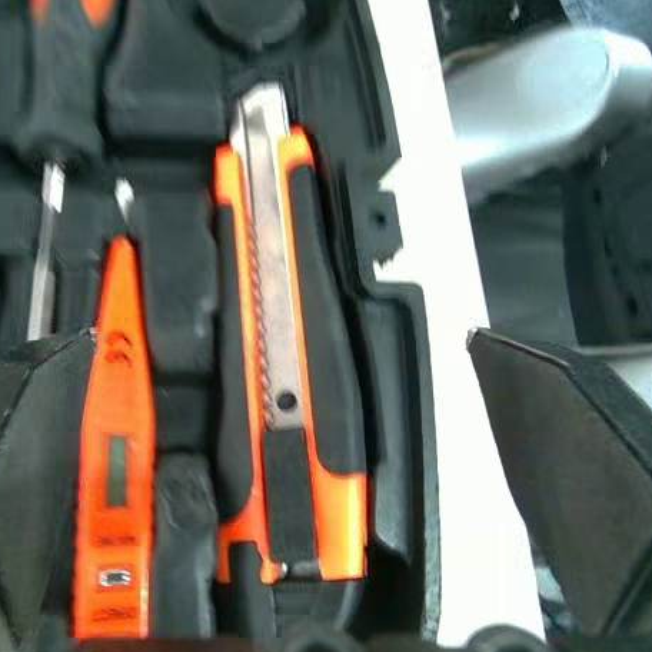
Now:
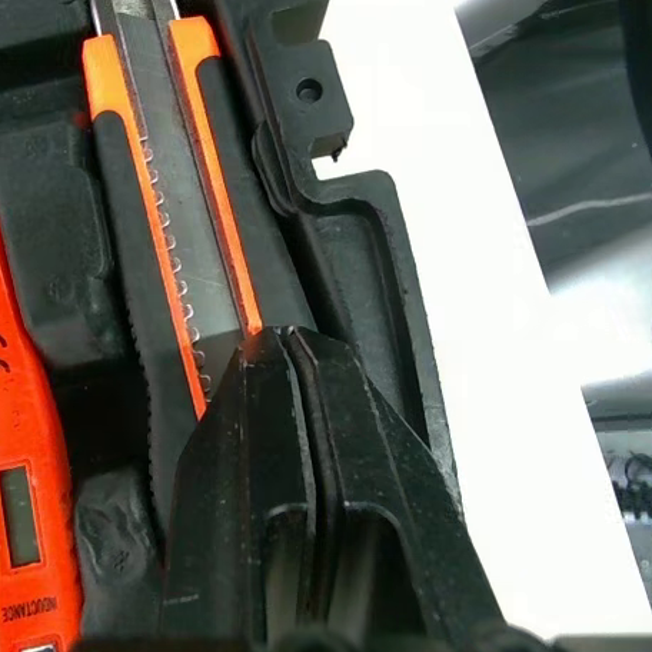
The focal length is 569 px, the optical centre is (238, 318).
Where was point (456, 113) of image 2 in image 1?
[459, 256]
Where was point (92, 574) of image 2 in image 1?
[166, 524]
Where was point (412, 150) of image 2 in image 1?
[425, 274]
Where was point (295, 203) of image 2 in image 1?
[354, 291]
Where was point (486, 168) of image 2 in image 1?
[474, 298]
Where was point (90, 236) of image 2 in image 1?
[208, 281]
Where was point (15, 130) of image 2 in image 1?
[165, 195]
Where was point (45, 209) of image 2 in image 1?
[178, 254]
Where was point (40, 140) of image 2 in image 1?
[183, 207]
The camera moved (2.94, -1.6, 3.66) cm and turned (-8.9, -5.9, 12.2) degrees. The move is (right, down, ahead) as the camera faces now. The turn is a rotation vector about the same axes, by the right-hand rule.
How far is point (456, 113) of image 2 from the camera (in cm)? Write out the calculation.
Match in image 1: (459, 256)
Lens distortion: small
Corrected for the turn = (459, 256) rotated by (8.9, 5.9, -12.2) degrees = (509, 103)
Shift in x = 509 - 456 = 53 px
Pixels from centre = 509 - 238 = 271 px
Depth = (focal length * move right - pixels from centre * move ahead) / shift = (569 * 2.94 - 271 * 3.66) / 53 = (1672.86 - 991.86) / 53 = 681 / 53 = 12.8 cm
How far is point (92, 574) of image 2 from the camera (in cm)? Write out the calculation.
Match in image 1: (166, 524)
Lens distortion: small
Corrected for the turn = (166, 524) rotated by (8.9, 5.9, -12.2) degrees = (260, 432)
Shift in x = 260 - 92 = 168 px
Pixels from centre = 260 - 238 = 22 px
Depth = (focal length * move right - pixels from centre * move ahead) / shift = (569 * 2.94 - 22 * 3.66) / 168 = (1672.86 - 80.52) / 168 = 1592.34 / 168 = 9.5 cm
